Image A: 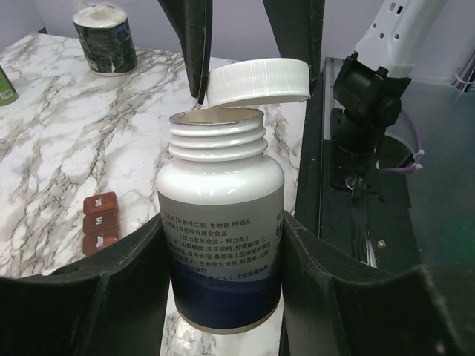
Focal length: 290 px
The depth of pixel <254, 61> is 0.091 m.
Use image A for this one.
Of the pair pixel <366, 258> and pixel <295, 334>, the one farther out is pixel <366, 258>.
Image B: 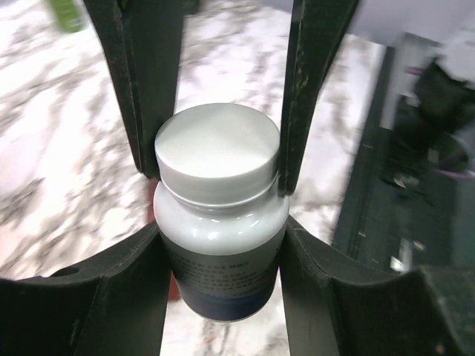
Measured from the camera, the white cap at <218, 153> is 0.083 m away.
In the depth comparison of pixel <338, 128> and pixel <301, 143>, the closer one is pixel <301, 143>.
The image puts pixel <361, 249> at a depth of 0.378 m.
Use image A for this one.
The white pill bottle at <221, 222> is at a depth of 0.096 m.
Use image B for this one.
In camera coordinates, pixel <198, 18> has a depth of 0.595 m.
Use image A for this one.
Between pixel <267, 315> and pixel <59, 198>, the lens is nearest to pixel <267, 315>.
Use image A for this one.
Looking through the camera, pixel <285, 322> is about 0.303 m away.
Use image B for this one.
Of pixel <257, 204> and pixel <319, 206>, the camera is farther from pixel <319, 206>.
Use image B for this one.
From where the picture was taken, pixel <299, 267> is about 0.092 m away.
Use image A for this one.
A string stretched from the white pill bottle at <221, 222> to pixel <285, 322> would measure 0.253 m.
